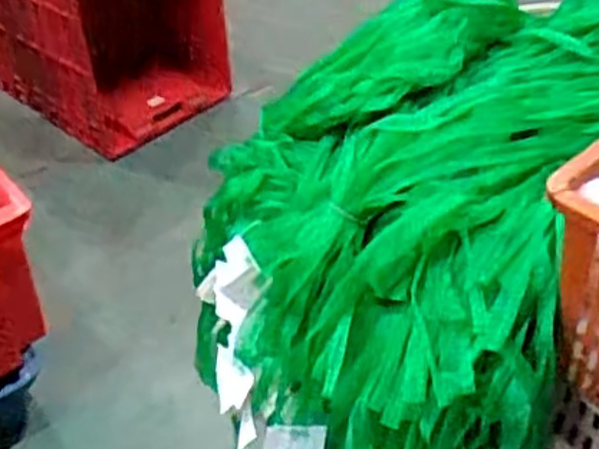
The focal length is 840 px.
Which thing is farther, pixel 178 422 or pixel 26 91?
pixel 26 91

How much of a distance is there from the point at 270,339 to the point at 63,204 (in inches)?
44.09

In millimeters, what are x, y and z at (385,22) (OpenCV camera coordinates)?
(78, -185, 783)

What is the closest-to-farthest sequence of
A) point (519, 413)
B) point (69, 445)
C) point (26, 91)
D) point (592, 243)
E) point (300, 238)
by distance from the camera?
point (592, 243), point (519, 413), point (300, 238), point (69, 445), point (26, 91)

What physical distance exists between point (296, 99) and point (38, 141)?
1083 millimetres

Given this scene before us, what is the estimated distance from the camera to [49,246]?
1550 millimetres

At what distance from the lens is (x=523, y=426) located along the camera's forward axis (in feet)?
2.19

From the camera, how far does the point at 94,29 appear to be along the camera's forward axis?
5.508 feet

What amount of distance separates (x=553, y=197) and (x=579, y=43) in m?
0.27

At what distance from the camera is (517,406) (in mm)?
663

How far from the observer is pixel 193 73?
5.861ft

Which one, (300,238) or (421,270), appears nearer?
(421,270)

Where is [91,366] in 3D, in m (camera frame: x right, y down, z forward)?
(-0.341, 0.233, 1.358)

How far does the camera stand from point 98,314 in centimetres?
144.7

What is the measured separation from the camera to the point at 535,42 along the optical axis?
78.9cm

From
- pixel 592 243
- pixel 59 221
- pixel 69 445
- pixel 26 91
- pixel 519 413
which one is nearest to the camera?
pixel 592 243

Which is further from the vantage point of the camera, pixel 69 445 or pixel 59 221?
pixel 59 221

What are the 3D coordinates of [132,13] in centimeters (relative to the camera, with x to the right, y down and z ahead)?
(-32.7, -41.3, 165.2)

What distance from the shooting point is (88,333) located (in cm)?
136.9

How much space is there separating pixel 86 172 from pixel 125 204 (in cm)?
10.6

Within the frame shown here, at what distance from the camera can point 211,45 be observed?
1.74 m

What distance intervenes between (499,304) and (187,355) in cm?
83.5

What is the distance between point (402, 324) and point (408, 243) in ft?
0.22
